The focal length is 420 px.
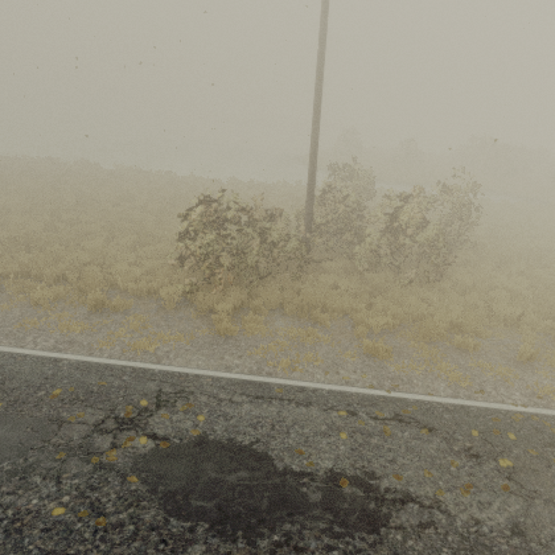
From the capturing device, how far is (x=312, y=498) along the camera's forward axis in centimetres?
578

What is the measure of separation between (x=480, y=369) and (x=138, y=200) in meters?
17.0

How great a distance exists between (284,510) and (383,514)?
132 centimetres

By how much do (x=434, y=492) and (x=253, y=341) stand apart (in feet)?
16.6

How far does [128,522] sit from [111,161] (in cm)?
3137

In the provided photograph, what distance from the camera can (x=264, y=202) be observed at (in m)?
20.7

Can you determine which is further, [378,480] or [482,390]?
[482,390]

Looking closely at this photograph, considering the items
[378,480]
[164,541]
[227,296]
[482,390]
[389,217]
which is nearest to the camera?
[164,541]

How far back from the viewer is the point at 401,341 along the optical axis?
10.1 m

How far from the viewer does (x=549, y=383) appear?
8.77 m

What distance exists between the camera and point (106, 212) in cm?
1783

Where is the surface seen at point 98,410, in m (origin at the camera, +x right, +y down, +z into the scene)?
(-3.00, 2.24, 7.29)

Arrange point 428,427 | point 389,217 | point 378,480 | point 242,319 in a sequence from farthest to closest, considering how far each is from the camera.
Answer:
1. point 389,217
2. point 242,319
3. point 428,427
4. point 378,480

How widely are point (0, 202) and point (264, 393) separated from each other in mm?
16275

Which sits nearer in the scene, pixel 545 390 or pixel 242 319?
pixel 545 390

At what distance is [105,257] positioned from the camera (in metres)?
13.7

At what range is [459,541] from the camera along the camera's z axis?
17.3 ft

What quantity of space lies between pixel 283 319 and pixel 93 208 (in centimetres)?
1202

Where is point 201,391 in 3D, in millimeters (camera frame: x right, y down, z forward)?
(-1381, 2106, 7865)

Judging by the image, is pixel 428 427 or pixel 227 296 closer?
pixel 428 427

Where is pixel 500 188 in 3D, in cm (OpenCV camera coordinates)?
(1575, -629, 2912)
